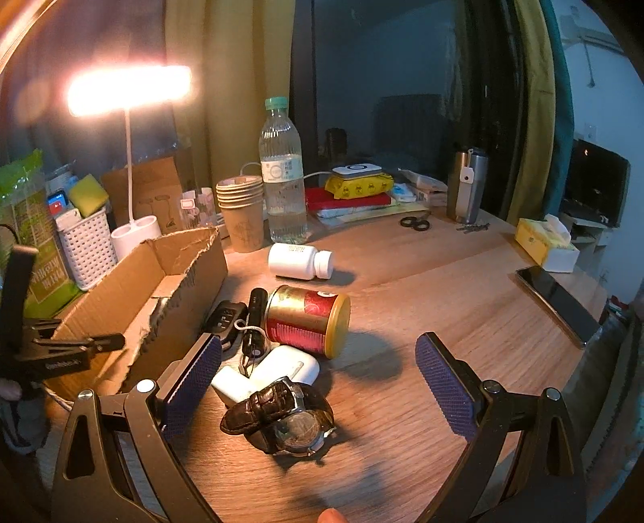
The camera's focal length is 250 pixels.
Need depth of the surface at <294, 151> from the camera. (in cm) 32.7 centimetres.
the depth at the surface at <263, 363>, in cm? 18.5 centimetres.
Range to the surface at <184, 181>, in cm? 38.4 centimetres.
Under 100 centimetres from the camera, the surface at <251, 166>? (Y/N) Y.
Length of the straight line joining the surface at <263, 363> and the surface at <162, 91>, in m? 0.513 metres.
